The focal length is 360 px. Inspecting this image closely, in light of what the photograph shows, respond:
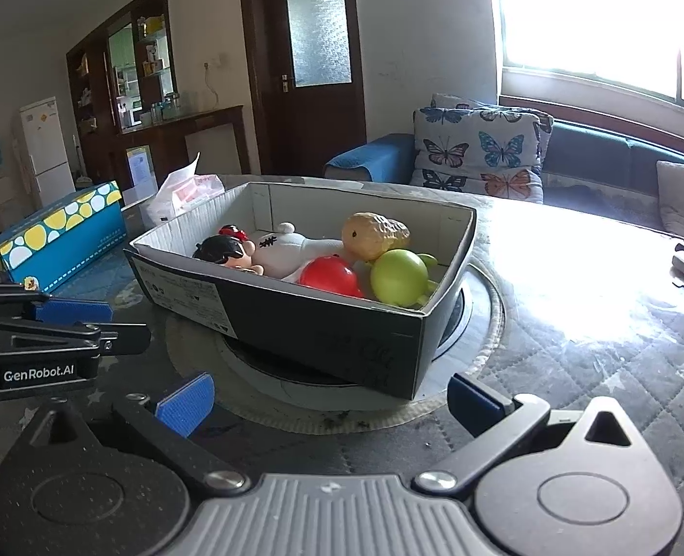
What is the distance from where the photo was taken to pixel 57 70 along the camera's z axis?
9.362ft

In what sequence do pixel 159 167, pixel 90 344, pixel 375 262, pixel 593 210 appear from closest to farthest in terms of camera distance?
pixel 90 344 < pixel 375 262 < pixel 593 210 < pixel 159 167

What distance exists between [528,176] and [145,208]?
1445 millimetres

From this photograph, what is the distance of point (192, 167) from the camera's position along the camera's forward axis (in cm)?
52.7

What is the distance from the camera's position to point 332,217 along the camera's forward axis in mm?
407

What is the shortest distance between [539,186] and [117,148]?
2.648 meters

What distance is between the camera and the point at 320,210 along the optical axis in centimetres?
40.9

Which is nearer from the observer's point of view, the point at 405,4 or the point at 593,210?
the point at 593,210

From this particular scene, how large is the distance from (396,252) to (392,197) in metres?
0.094

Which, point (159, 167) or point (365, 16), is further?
point (159, 167)

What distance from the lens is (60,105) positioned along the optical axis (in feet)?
10.031

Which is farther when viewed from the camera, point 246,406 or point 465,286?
point 465,286

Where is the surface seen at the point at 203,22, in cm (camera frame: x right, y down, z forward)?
(-102.6, -195.7, 209.4)

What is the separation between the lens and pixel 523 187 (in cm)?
135.6

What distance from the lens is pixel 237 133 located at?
2.441m

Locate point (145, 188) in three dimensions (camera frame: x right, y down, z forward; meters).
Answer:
(-2.091, -0.978, 3.387)

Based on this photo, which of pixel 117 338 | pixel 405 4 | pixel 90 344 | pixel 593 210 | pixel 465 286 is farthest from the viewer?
pixel 405 4

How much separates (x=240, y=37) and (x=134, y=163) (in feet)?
7.042

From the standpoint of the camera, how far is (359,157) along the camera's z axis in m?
1.384

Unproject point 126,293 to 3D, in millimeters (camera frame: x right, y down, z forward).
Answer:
(-247, 16, 363)

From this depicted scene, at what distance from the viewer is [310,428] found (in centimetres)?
20.8

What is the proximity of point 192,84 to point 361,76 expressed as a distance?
1464mm

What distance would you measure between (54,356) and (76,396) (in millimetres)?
177
